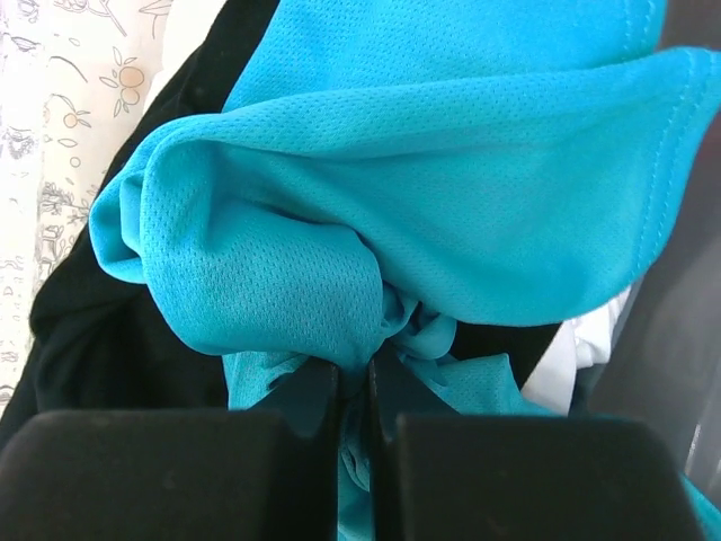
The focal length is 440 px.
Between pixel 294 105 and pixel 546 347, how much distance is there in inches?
5.34

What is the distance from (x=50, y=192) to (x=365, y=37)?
0.780 ft

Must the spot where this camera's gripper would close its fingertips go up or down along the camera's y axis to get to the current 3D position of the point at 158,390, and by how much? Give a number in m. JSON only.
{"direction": "down", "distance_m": 0.028}

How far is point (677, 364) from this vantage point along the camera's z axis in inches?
7.65

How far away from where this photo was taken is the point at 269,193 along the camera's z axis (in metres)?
0.100

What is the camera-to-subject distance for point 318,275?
0.098m

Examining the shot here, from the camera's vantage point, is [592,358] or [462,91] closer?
[462,91]

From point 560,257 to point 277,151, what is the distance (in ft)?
0.236

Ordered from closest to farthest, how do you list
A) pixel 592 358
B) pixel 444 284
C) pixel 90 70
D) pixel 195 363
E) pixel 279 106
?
pixel 279 106 → pixel 444 284 → pixel 195 363 → pixel 592 358 → pixel 90 70

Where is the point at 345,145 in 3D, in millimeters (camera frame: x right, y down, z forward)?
(-3, -25, 86)

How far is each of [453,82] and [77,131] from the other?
9.75 inches

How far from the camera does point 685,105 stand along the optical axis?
0.294 feet

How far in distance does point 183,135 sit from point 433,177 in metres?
0.052

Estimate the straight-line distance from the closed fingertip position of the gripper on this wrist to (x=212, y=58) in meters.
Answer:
0.116

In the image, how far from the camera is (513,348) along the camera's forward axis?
6.54 inches

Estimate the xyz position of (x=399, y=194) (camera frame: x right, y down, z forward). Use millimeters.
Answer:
(9, -19, 101)

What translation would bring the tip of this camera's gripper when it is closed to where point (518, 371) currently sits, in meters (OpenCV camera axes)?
(0.062, 0.018, 0.020)

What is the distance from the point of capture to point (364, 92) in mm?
83

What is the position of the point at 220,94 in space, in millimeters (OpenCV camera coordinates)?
(-53, -68, 166)

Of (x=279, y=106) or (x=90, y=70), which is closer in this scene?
(x=279, y=106)

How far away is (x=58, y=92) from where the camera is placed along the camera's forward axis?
0.246 metres

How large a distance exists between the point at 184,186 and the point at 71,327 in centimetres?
11.1

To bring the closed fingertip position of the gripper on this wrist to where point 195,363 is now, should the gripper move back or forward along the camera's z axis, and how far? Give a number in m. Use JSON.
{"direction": "forward", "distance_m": 0.030}

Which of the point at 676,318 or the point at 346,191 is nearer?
the point at 346,191

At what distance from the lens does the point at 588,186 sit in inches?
3.97

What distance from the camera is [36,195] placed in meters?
0.253

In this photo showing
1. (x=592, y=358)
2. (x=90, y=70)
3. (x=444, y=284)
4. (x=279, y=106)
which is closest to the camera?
(x=279, y=106)
